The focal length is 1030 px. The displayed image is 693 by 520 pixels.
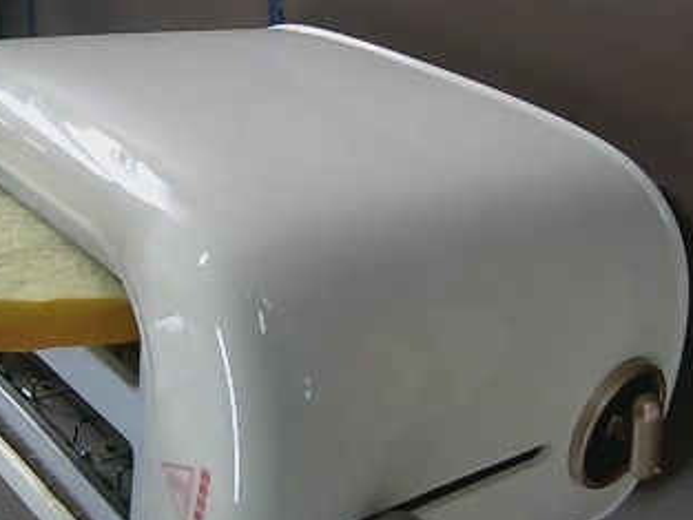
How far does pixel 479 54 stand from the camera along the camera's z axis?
1.182ft

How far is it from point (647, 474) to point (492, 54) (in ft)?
0.50

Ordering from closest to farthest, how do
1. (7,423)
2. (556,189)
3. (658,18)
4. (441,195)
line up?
(441,195) → (556,189) → (658,18) → (7,423)

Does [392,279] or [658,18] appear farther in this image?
[658,18]

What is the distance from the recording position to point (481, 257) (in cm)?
25.0

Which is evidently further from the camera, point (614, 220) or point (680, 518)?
point (680, 518)

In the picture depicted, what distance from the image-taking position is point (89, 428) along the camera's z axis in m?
0.32

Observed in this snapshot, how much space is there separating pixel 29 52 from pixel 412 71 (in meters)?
0.13

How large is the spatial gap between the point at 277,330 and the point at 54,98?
0.355ft

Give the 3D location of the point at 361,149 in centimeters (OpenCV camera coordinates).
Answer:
(0.4, -2.9, 27.1)

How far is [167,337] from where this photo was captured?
22.9 centimetres

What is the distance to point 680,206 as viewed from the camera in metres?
0.31

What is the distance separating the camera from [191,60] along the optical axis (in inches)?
13.01

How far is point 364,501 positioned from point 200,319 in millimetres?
55

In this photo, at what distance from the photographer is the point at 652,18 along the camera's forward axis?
306 mm

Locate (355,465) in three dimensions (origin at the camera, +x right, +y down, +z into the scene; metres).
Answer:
(0.002, 0.045, 0.227)

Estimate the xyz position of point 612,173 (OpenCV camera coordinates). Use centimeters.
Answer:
(7.7, -2.5, 29.7)

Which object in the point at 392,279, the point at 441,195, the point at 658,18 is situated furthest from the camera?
the point at 658,18

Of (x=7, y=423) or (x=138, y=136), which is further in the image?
(x=7, y=423)

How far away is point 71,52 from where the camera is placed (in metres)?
0.32

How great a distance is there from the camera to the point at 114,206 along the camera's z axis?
242mm

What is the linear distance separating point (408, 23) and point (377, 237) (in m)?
0.17

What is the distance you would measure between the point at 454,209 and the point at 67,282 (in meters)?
0.10
